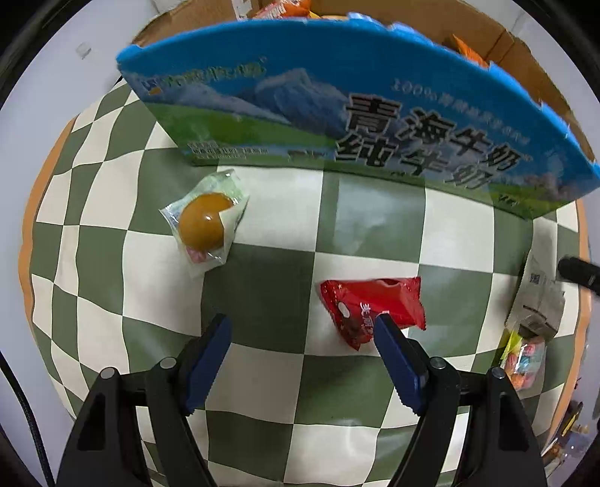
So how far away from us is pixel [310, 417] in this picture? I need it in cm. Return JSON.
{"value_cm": 15.0}

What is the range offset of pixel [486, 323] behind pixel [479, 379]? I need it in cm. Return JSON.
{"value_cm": 8.9}

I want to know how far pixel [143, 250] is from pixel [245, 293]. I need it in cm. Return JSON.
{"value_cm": 9.4}

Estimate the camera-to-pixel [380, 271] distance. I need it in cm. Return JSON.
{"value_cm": 15.3}

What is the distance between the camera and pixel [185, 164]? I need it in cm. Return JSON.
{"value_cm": 15.7}

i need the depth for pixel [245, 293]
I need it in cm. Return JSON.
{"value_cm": 15.5}

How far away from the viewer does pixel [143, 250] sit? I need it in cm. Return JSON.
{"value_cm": 15.5}

